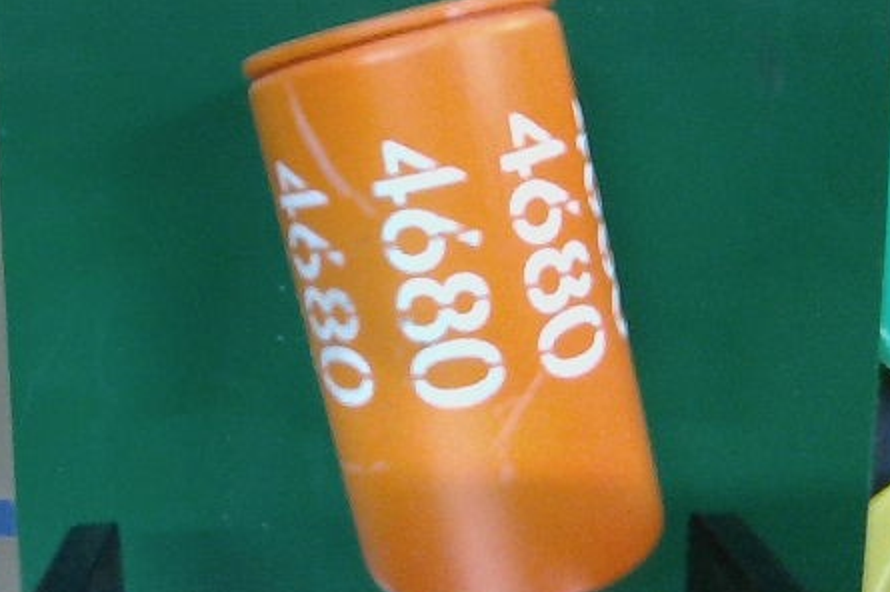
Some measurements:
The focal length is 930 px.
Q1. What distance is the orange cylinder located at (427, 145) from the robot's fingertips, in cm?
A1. 7.8

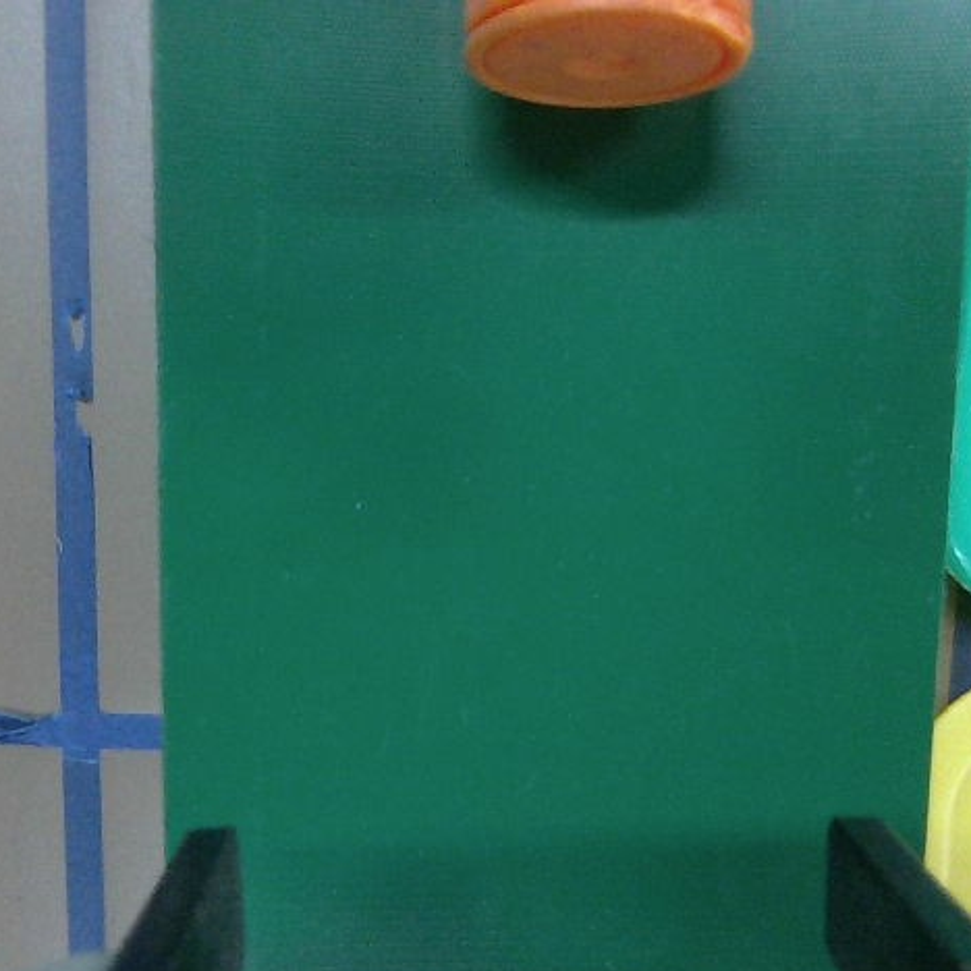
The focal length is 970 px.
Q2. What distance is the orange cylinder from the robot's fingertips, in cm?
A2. 12.6

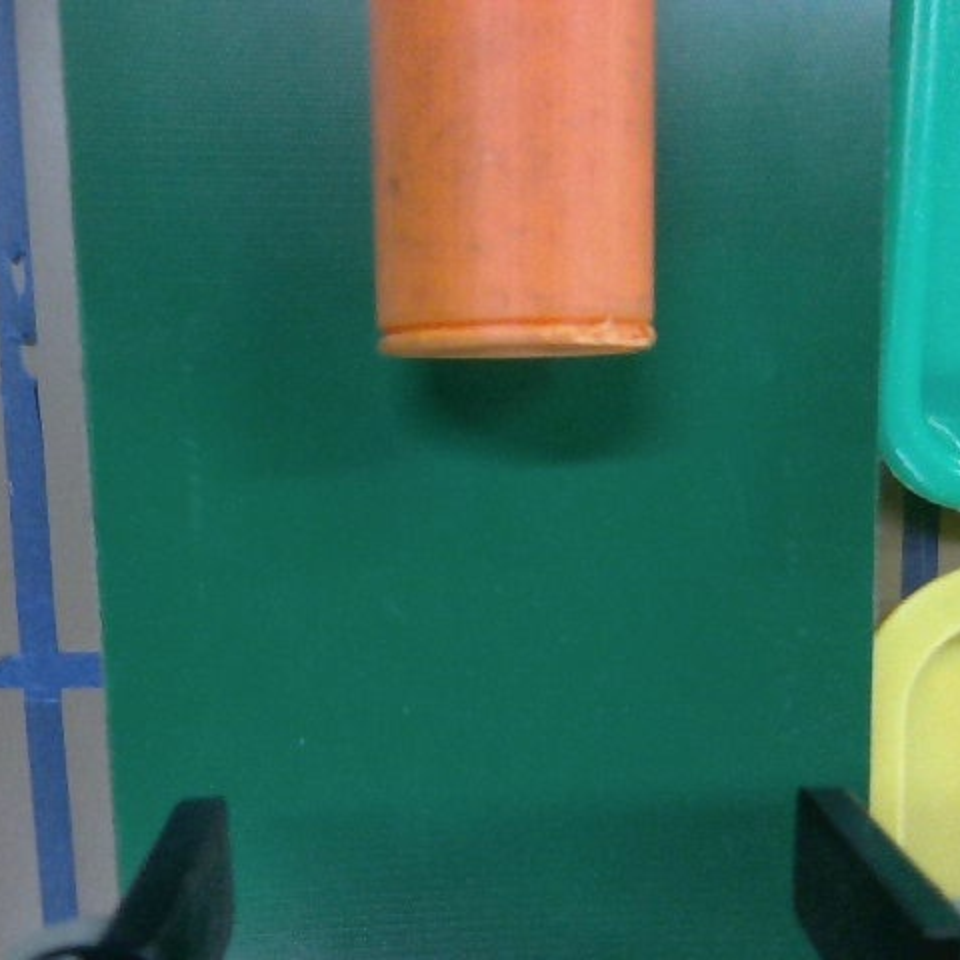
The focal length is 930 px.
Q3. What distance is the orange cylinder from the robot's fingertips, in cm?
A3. 11.5

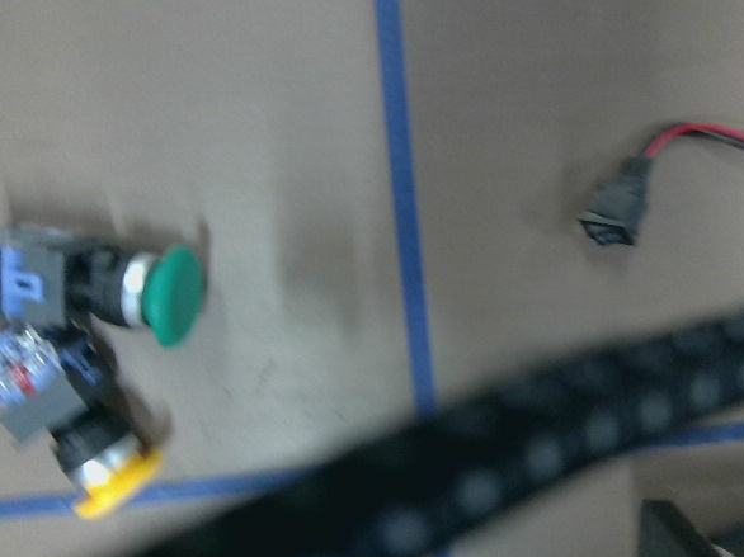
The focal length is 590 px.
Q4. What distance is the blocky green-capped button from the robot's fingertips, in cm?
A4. 13.1

